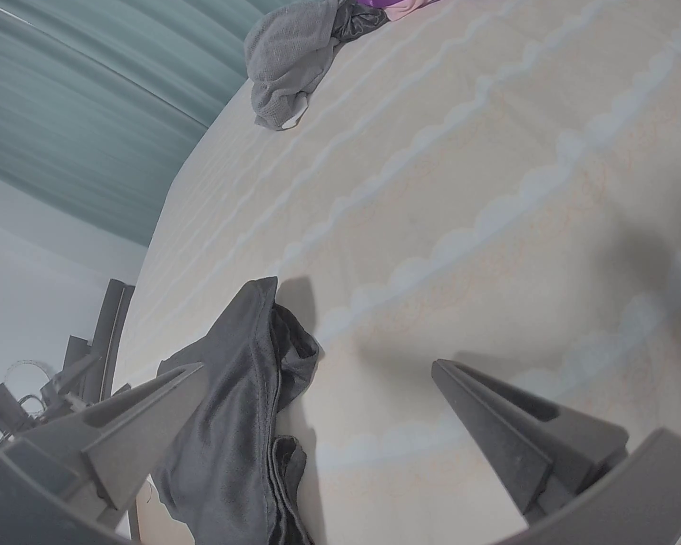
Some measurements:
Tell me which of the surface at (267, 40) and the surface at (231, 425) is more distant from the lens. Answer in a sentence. Given the surface at (267, 40) and the surface at (231, 425), the farther one from the lens is the surface at (267, 40).
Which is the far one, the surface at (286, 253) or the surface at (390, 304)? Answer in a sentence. Of the surface at (286, 253) and the surface at (390, 304), the one farther from the camera is the surface at (286, 253).
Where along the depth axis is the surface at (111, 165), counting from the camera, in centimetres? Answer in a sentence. The distance from the camera to the surface at (111, 165) is 131cm.
